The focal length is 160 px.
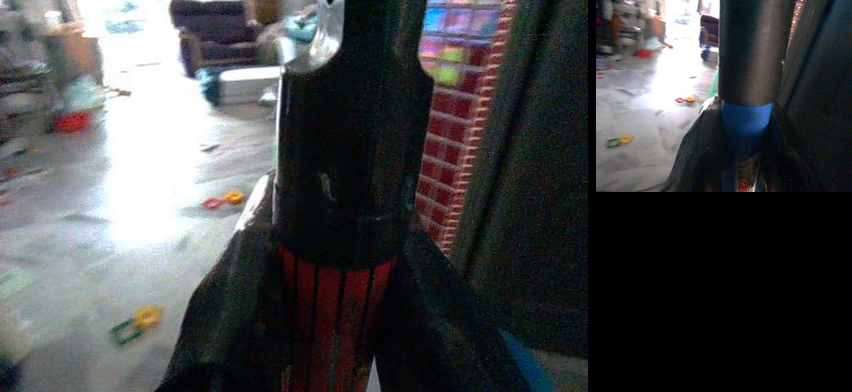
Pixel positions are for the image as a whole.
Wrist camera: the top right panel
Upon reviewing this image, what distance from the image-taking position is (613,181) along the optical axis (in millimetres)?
850

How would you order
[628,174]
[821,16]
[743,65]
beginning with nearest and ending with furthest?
[743,65] → [821,16] → [628,174]

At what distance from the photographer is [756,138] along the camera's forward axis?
65mm

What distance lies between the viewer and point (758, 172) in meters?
0.08

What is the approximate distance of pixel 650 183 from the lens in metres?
0.87

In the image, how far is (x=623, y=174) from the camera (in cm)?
88.6

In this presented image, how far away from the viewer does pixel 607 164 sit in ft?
3.02

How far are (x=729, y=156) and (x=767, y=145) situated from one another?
0.02m

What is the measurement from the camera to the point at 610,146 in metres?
1.03

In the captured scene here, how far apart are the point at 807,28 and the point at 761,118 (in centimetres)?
56.7

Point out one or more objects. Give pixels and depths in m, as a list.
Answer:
- smooth blue shaft (745, 122): 0.061 m

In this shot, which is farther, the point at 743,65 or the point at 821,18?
the point at 821,18

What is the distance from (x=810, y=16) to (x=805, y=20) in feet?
0.06

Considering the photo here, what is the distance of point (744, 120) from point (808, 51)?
1.970 ft

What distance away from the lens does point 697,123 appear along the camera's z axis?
0.07 m

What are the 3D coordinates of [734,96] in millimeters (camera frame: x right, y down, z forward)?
(4, 1, 59)

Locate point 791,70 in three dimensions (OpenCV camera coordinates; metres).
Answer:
(0.244, -0.084, 0.580)
